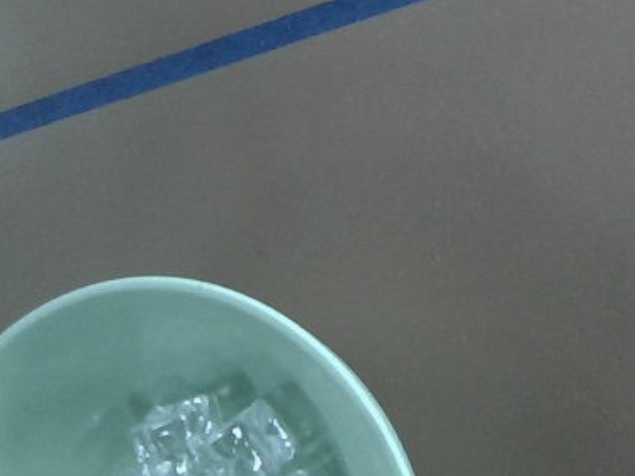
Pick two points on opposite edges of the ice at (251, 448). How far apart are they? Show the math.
Real size ≈ 2.3 cm
Opposite edges: (219, 470), (284, 426)
Apparent size = √((284 - 219)² + (470 - 426)²) = 78 px
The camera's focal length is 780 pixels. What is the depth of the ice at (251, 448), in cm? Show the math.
Depth = focal length × real size / apparent size = 780 × 2.3 / 78 = 23.0 cm
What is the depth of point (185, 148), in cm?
25.6
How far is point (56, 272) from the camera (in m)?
0.262
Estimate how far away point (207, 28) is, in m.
0.260
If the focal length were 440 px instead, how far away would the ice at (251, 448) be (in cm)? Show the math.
Depth = focal length × real size / apparent size = 440 × 2.3 / 78 = 13.0 cm
